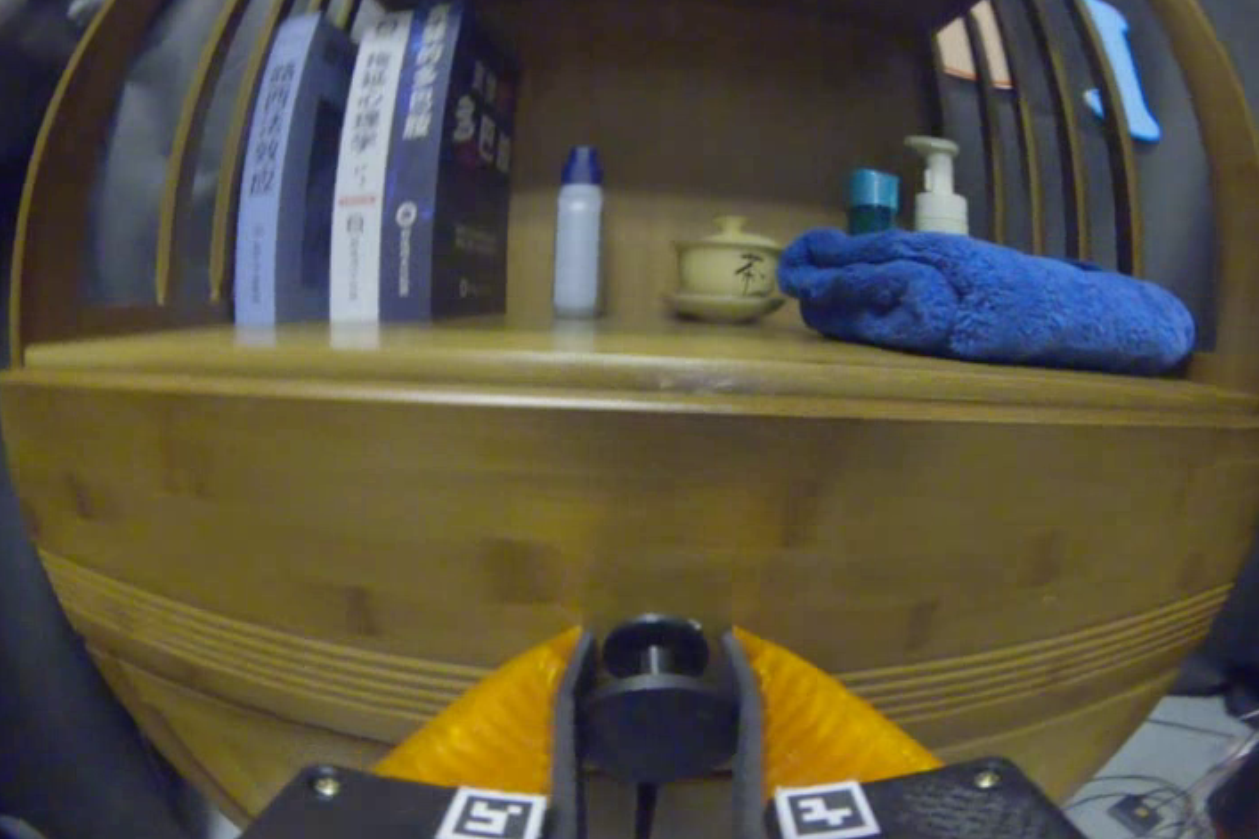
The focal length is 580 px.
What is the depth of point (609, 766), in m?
0.105
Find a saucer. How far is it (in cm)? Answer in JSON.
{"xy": [697, 305], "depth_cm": 37.6}
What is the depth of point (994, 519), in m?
0.142
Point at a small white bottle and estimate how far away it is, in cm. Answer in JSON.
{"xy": [579, 180], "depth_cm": 36.0}
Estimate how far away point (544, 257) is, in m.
0.463
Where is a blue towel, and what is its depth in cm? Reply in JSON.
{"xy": [919, 293], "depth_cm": 19.7}
